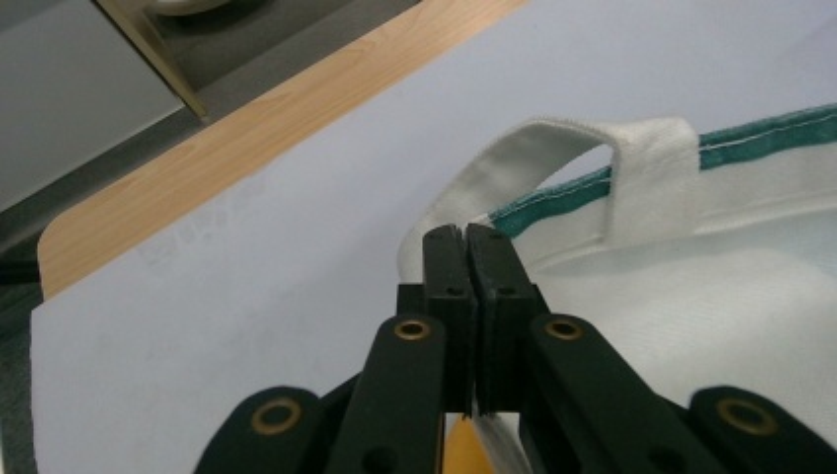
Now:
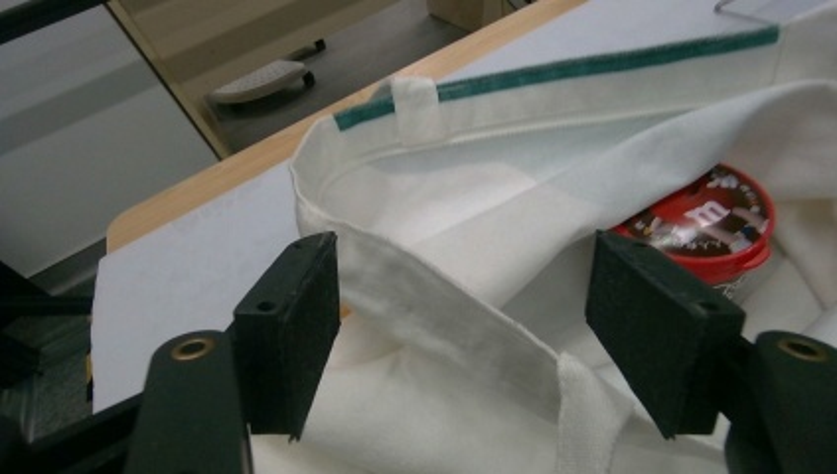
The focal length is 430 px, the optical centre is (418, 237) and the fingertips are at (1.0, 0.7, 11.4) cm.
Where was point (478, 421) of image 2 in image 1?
out of view
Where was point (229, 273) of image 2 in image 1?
[243, 348]
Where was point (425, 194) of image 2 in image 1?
[621, 301]
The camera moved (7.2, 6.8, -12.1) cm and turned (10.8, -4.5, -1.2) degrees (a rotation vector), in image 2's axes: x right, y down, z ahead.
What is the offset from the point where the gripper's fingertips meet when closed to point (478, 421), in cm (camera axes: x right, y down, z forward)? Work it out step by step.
Same point in image 1: out of view, so can't triangulate
Depth by eye ≈ 17.5 cm
Right of the camera = (x - centre x) * depth / focal length = (478 - 418) * 17.5 / 430 = 2.4 cm
Down from the camera = (y - centre y) * depth / focal length = (421 - 237) * 17.5 / 430 = 7.5 cm
From the fingertips = (right, down, depth) - fingertips = (2.4, 7.5, 17.5) - (1.0, 0.7, 11.4) = (1.4, 6.8, 6.1) cm
Between the fingers? no
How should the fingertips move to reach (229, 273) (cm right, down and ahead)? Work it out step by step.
Same point in image 1: (243, 348)
Lens distortion: small
Corrected for the turn = (243, 348) rotated by (-10.8, 4.5, 1.2) degrees = (268, 432)
Parallax in y = 432 - 273 = 159 px
Pixels from centre = 432 - 237 = 195 px
Depth = (focal length * move down - pixels from centre * move ahead) / parallax = (430 * 6.8 - 195 * (-12.1)) / 159 = (2924 - (-2359.5)) / 159 = 5283.5 / 159 = 33.2 cm
Right of the camera = (x - centre x) * depth / focal length = (229 - 418) * 33.2 / 430 = -14.6 cm
Down from the camera = (y - centre y) * depth / focal length = (273 - 237) * 33.2 / 430 = 2.8 cm
From the fingertips = (right, down, depth) - fingertips = (-14.6, 2.8, 33.2) - (1.0, 0.7, 11.4) = (-15.6, 2.1, 21.8) cm
Between the fingers? no
